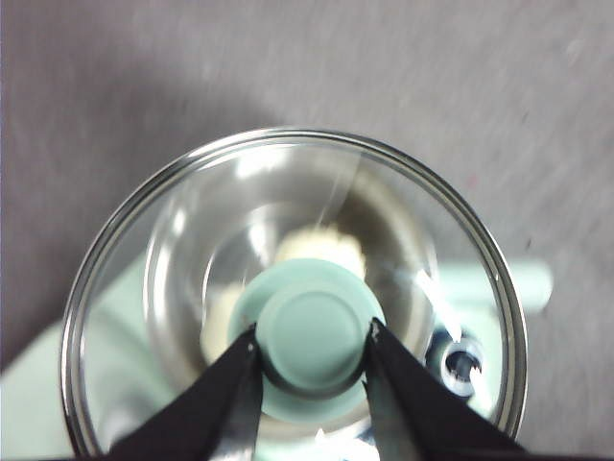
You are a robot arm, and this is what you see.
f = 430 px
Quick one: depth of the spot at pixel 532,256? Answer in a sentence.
In camera coordinates, the spot at pixel 532,256 has a depth of 404 millimetres.
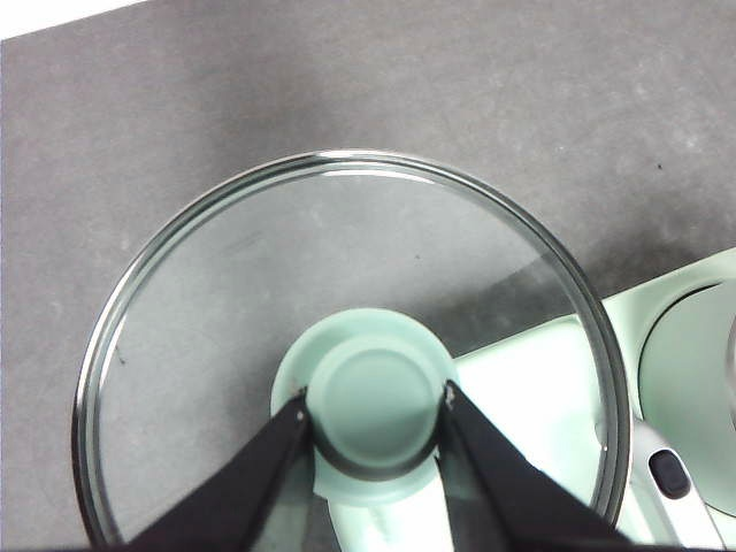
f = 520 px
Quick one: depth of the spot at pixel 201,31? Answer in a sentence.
In camera coordinates, the spot at pixel 201,31 has a depth of 442 millimetres.
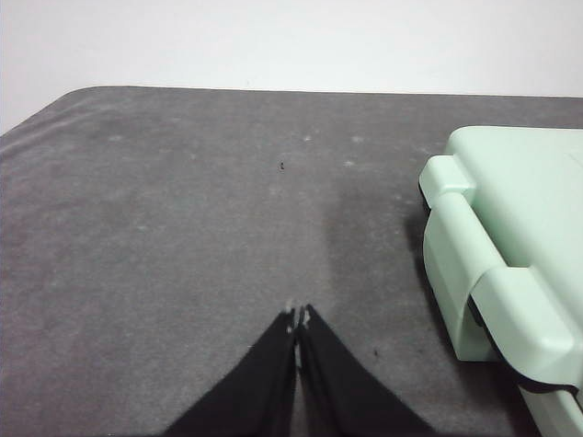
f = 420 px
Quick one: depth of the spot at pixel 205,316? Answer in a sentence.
In camera coordinates, the spot at pixel 205,316 has a depth of 274 millimetres.
